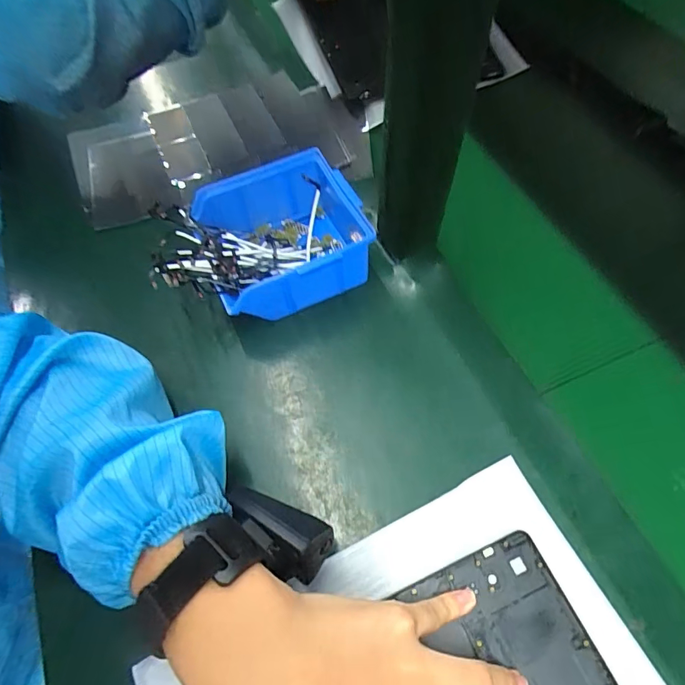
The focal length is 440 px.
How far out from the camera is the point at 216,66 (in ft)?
1.871

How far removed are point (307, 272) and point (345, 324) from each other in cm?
8.0

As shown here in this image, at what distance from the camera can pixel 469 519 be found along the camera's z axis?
0.305m

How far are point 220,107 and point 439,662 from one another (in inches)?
24.19

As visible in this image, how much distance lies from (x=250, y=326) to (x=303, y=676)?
263 millimetres

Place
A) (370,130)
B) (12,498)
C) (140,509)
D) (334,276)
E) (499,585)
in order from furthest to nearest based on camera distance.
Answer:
(370,130) → (334,276) → (499,585) → (12,498) → (140,509)

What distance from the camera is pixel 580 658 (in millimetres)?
268

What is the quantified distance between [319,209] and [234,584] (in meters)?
0.349

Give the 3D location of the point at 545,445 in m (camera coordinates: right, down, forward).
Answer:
(0.155, 0.078, 0.335)

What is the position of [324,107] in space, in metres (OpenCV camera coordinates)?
(-0.022, -0.296, 0.555)

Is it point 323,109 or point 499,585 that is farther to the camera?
point 323,109

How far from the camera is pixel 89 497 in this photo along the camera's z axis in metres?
0.220

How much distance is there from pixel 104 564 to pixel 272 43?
2.094ft

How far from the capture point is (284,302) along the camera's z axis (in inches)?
14.88

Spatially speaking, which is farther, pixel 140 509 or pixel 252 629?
pixel 140 509

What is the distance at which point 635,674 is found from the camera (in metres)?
0.262

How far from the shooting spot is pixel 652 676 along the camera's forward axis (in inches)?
10.29

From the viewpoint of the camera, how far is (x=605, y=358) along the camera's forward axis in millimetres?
378

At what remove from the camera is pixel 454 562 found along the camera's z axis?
0.295m

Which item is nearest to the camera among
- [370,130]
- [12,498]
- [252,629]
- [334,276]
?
[252,629]

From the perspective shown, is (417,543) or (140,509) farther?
(417,543)

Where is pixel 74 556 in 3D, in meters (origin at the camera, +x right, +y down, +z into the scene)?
(-0.131, 0.104, 0.215)

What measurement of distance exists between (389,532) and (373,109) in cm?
45.9
